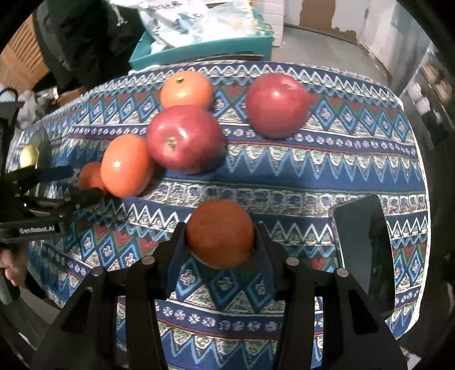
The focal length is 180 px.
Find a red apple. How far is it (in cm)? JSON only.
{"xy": [185, 138], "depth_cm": 13.7}
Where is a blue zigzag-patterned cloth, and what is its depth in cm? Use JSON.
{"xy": [354, 147], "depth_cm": 17.1}
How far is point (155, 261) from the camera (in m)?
0.074
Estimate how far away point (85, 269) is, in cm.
15.8
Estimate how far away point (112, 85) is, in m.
0.237
